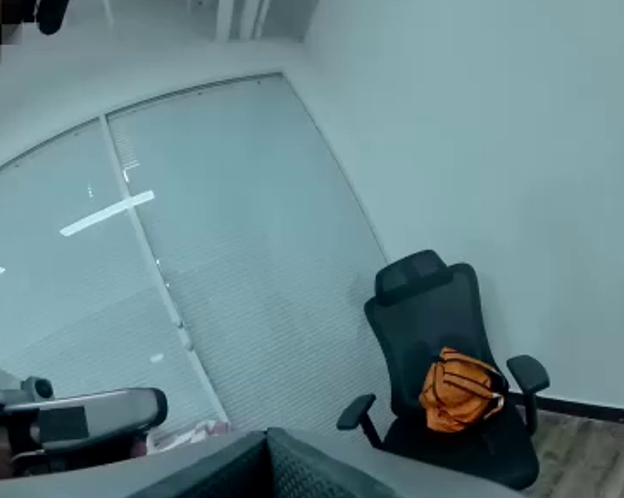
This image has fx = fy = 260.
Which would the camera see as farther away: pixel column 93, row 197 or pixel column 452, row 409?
pixel column 93, row 197

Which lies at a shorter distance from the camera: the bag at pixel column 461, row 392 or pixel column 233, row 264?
bag at pixel column 461, row 392

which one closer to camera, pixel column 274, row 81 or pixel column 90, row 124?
pixel column 90, row 124

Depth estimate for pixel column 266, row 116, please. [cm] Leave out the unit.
145.4

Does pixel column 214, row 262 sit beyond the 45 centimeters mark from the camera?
yes

